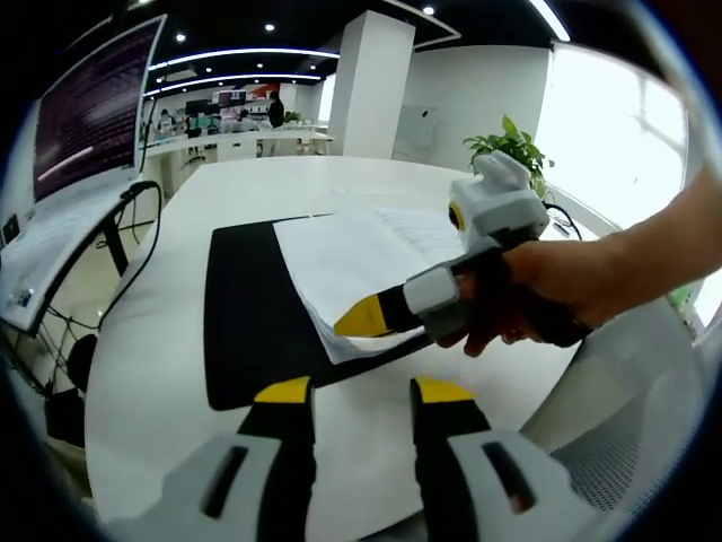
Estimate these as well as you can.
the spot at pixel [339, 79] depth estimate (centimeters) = 240.8
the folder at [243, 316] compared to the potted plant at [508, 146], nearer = folder
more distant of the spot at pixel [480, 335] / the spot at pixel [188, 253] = spot at pixel [188, 253]
